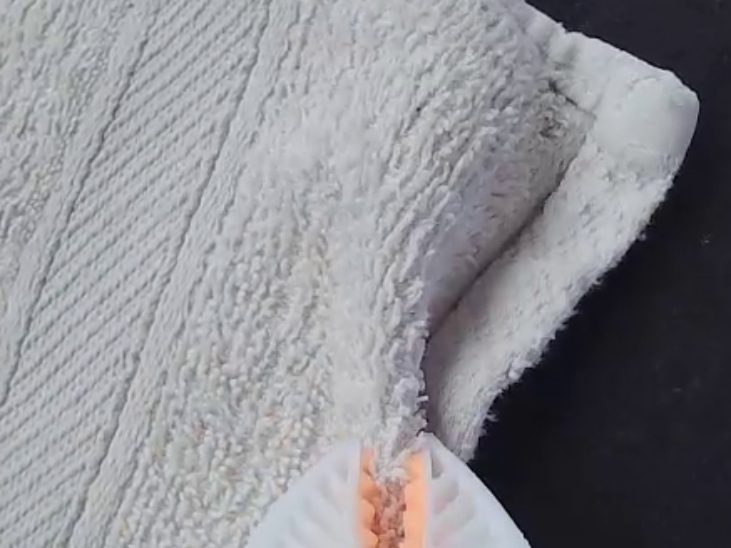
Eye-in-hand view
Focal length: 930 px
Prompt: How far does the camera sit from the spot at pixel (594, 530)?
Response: 117 millimetres.

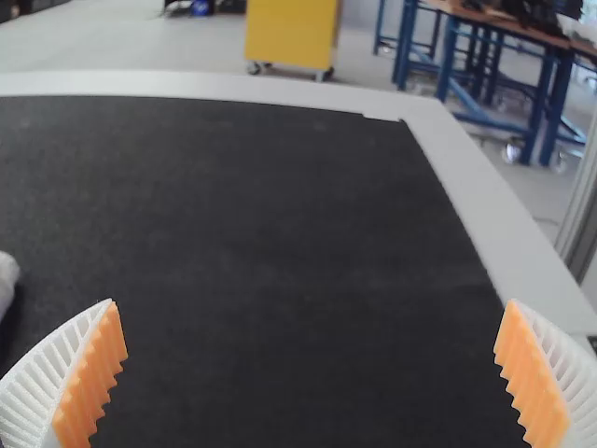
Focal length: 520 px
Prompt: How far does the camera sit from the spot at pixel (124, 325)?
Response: 370 millimetres.

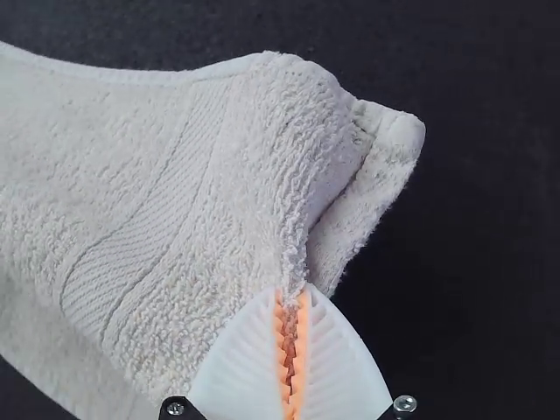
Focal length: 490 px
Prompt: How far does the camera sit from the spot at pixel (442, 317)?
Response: 176 millimetres.

